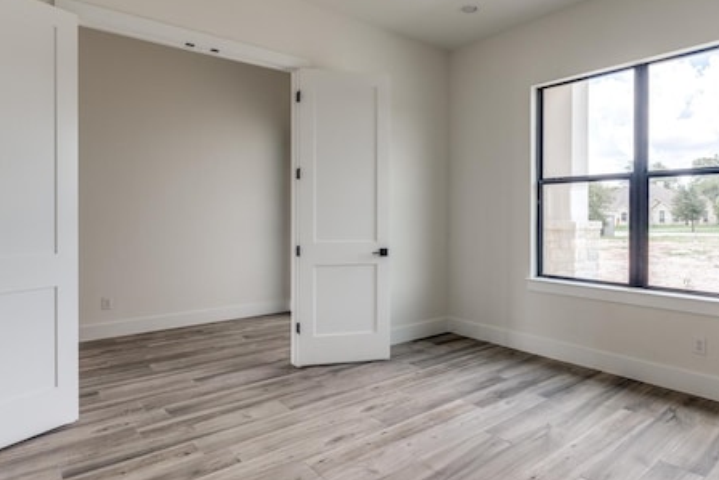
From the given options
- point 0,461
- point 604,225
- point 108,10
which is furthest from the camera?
point 604,225

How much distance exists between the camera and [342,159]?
384 centimetres

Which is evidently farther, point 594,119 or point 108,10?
point 594,119

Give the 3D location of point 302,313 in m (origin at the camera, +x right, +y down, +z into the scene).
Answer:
(-0.44, 0.59, 3.79)

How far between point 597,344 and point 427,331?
1.65 metres

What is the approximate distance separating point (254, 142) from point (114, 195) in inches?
65.3

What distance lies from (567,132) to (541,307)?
1538 millimetres

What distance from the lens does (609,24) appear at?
11.1 feet

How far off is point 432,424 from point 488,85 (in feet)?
10.3

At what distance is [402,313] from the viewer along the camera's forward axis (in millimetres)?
4534

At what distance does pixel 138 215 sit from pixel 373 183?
269 centimetres

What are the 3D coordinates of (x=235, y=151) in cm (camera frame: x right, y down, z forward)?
(-146, -106, 568)

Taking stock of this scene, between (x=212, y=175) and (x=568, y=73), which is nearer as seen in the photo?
(x=568, y=73)

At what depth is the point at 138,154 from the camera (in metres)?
5.06

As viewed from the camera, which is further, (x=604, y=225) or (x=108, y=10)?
(x=604, y=225)

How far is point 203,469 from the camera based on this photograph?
2.33 meters

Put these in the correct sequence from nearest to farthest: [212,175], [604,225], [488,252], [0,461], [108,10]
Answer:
[0,461] → [108,10] → [604,225] → [488,252] → [212,175]

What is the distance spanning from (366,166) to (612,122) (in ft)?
6.61

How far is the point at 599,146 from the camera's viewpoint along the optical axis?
11.9 feet

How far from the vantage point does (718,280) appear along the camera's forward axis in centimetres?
295

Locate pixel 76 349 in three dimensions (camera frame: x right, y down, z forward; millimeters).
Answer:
(-1625, 629, 2856)

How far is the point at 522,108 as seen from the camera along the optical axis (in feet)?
13.3

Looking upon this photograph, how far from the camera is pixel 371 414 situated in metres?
2.89
